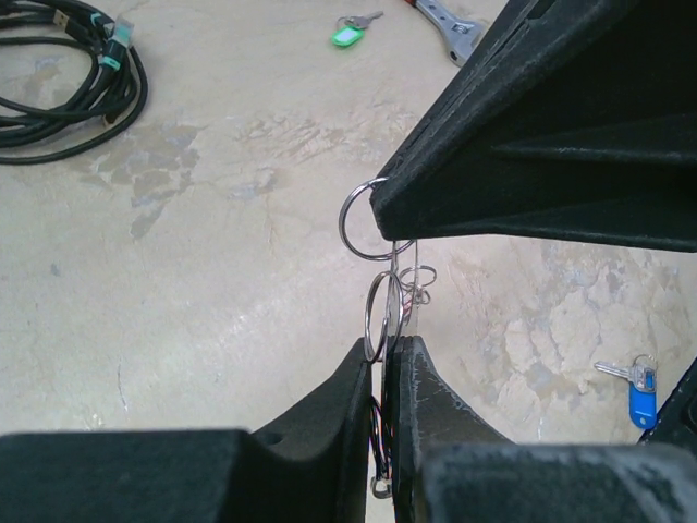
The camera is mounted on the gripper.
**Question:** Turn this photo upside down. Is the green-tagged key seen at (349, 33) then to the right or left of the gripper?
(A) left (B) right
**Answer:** B

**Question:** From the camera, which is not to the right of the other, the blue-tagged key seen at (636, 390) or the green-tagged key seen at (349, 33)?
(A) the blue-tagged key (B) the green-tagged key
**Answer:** B

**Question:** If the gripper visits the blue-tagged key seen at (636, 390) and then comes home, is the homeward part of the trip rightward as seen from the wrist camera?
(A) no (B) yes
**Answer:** A

